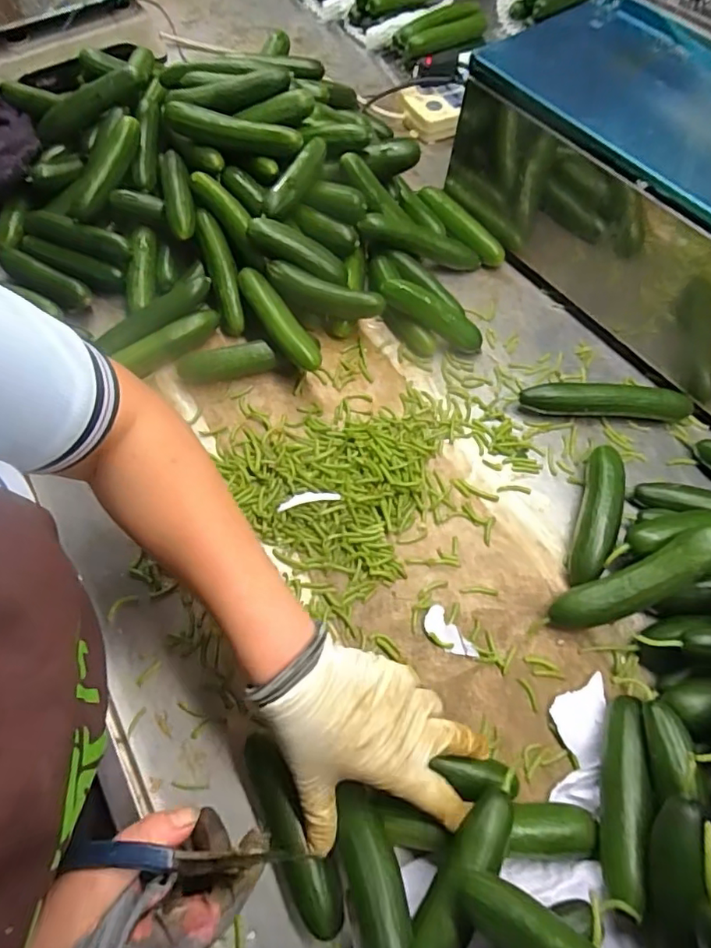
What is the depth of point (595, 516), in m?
0.450
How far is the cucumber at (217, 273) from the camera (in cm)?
57.1
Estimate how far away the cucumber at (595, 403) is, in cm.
51.6
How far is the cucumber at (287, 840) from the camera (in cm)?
35.4
